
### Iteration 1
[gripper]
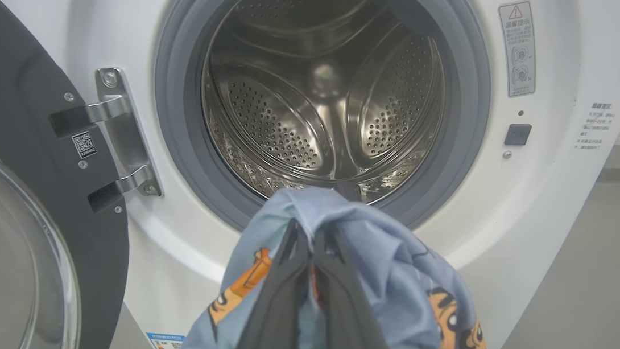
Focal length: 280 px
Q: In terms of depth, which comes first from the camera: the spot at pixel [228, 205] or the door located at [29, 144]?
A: the door located at [29, 144]
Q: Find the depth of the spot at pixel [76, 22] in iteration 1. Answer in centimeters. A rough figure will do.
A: 23 centimeters

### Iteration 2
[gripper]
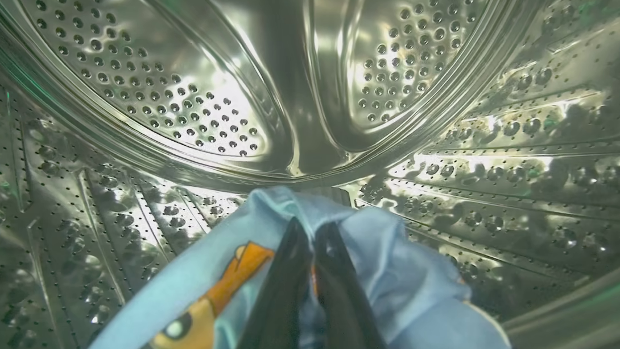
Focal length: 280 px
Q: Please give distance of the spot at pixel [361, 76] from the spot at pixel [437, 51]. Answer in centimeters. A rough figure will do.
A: 8 centimeters
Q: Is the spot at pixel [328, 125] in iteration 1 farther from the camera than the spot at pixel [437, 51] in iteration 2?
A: yes
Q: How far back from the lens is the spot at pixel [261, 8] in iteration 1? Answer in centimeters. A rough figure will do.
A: 52 centimeters
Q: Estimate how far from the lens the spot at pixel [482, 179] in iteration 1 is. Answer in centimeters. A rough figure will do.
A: 30 centimeters
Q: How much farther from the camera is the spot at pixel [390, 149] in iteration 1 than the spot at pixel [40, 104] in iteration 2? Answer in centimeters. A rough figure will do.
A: 40 centimeters
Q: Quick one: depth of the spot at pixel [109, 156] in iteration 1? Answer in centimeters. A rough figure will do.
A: 26 centimeters
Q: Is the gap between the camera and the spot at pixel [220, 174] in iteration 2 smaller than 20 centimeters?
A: no
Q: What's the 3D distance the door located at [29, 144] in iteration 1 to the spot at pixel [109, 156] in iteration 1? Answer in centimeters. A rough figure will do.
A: 7 centimeters
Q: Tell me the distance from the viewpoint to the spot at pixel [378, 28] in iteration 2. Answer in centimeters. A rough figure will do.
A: 25 centimeters
